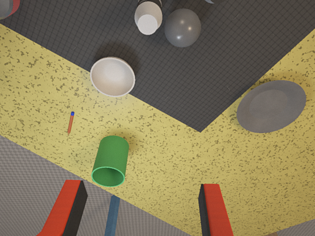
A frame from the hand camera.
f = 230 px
1. Tool tip moves 10 in along its heading. Still short of the bowl at (112, 77) afterwards?
Yep.
2. Tell me the sideways offset of the bowl at (112, 77) relative to the end effector. In inches, please.
4.1 to the left
3. Is the ball at (183, 27) on the gripper's right or left side?
right
